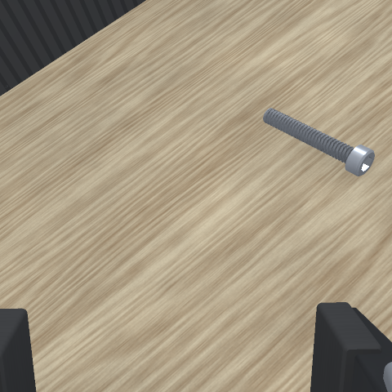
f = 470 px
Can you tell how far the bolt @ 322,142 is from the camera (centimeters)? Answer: 21.0 cm
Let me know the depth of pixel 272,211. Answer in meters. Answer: 0.204 m
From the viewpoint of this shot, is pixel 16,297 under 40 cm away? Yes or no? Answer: Yes
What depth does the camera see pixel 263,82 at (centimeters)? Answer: 25.7 cm
